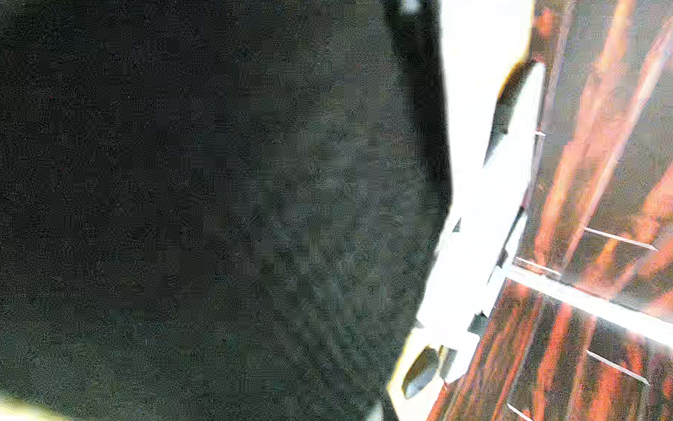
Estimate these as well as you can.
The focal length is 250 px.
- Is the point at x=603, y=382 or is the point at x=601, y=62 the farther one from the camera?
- the point at x=603, y=382
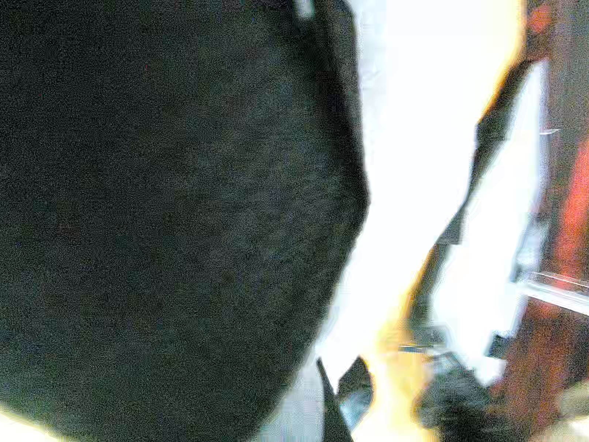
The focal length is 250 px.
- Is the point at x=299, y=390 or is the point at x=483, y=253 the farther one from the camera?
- the point at x=483, y=253
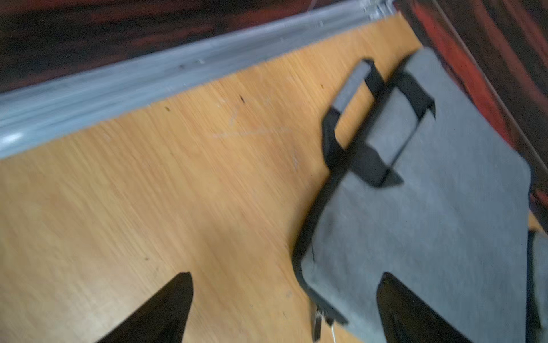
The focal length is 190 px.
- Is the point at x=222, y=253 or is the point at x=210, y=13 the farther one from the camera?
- the point at x=210, y=13
